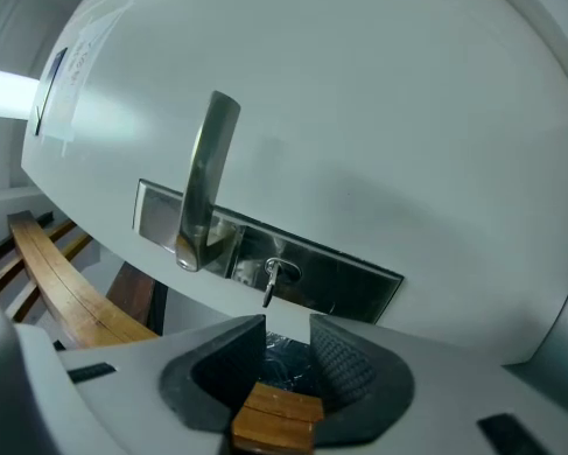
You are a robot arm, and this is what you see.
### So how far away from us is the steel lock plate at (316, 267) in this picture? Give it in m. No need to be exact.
About 0.16 m

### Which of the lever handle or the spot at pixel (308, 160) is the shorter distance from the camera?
The lever handle

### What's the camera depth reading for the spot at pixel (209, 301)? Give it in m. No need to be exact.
About 0.18 m

